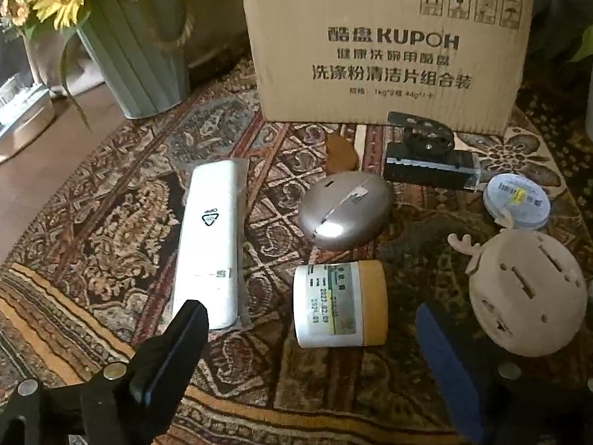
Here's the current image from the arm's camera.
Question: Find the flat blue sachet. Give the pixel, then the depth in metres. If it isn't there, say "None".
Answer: None

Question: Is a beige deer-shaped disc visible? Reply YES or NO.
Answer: YES

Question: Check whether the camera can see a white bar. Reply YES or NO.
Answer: YES

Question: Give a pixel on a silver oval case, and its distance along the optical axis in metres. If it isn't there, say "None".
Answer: [344, 210], 0.186 m

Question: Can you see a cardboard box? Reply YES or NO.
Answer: YES

